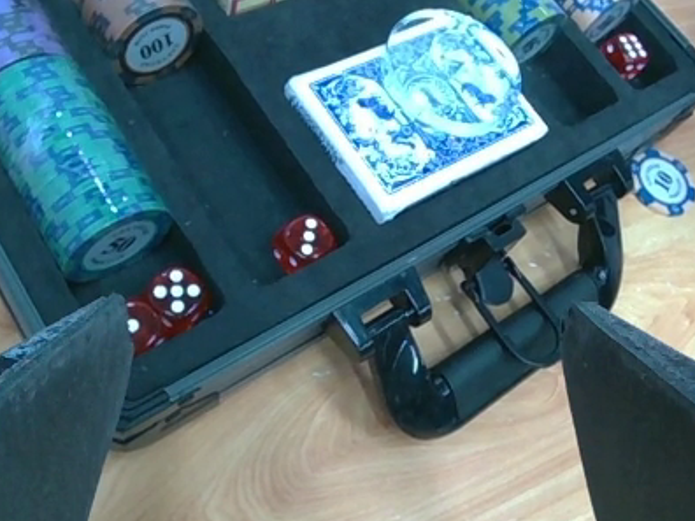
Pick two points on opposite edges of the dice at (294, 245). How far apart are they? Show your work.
Actual size ≈ 2.1 cm
Edges: (276, 257), (327, 226)
Size in the image = √((327 - 276)² + (257 - 226)²) = 60 px
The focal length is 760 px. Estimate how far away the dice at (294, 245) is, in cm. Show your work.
Distance = focal length · actual size / size in the image = 760 · 2.1 / 60 = 26.6 cm
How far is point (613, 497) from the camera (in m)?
0.122
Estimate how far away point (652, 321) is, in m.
0.355
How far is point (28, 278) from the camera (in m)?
0.234
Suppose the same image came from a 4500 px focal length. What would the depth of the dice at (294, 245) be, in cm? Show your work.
Distance = focal length · actual size / size in the image = 4500 · 2.1 / 60 = 157.5 cm
